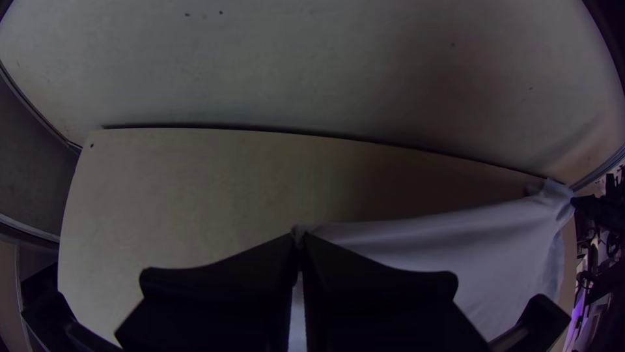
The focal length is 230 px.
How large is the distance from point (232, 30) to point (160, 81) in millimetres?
103

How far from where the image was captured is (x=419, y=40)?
0.451ft

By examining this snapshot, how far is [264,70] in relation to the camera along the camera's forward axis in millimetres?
185

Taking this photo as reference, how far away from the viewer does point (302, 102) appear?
0.22 meters

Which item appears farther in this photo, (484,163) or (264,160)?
(484,163)

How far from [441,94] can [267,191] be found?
0.676 feet

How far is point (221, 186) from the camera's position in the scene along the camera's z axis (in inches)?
8.54

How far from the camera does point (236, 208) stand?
21.0cm

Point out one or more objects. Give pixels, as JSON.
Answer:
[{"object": "t-shirt", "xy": [416, 240]}]

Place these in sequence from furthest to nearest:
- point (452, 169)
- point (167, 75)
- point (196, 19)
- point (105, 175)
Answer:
point (452, 169), point (105, 175), point (167, 75), point (196, 19)

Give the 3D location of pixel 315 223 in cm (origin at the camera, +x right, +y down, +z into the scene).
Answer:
(1.6, 4.3, 21.2)

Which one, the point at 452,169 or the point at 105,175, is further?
the point at 452,169

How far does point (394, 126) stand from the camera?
24.2 cm

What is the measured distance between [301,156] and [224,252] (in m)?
0.12

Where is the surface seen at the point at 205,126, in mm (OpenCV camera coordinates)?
(-116, -65, 261)

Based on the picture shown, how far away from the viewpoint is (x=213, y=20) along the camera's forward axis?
134 millimetres

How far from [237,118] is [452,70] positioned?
234mm

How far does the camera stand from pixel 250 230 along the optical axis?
20.4 centimetres
